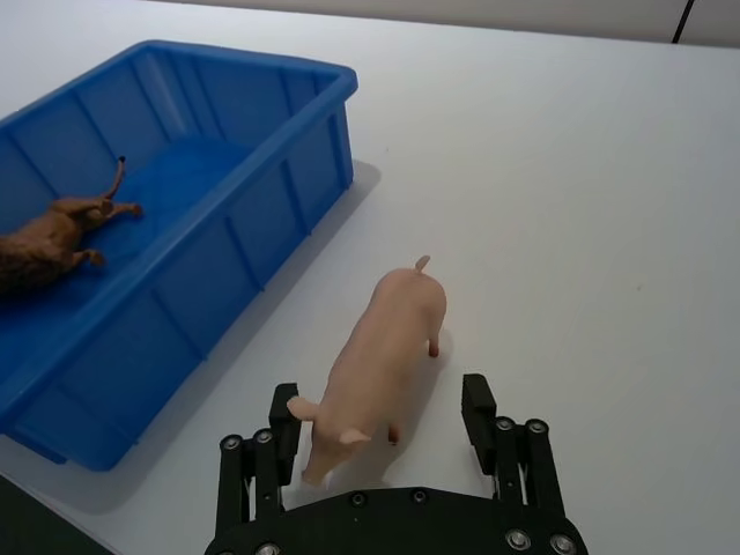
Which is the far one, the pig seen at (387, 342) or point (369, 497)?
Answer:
pig seen at (387, 342)
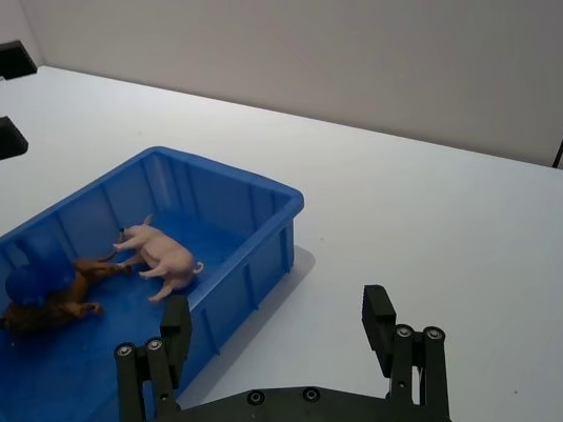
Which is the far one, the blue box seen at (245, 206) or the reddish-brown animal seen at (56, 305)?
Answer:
blue box
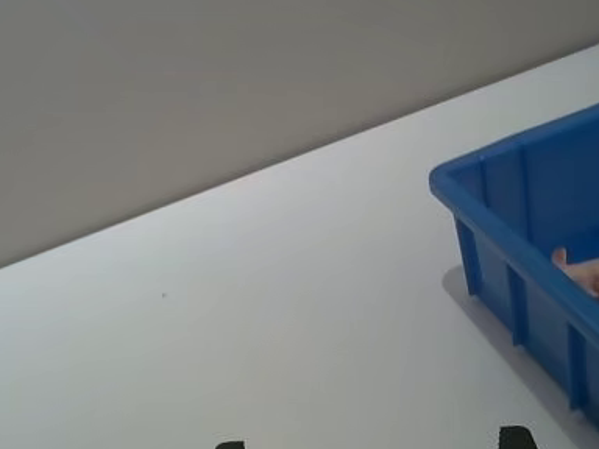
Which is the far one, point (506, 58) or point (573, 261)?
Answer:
point (506, 58)
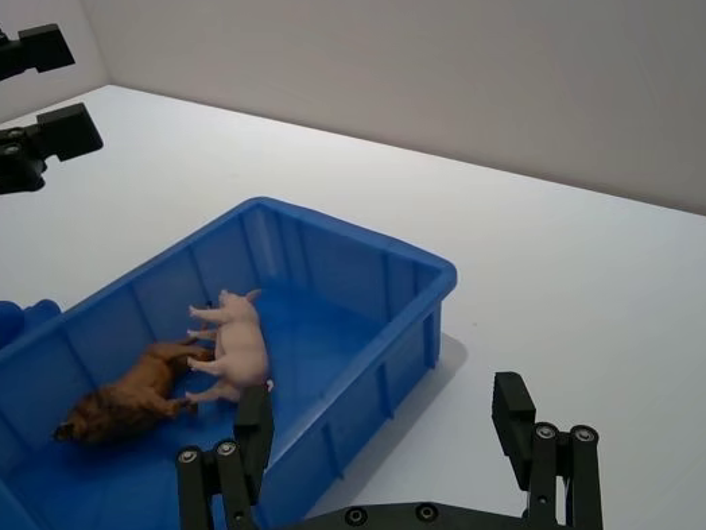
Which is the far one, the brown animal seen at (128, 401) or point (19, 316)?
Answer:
point (19, 316)
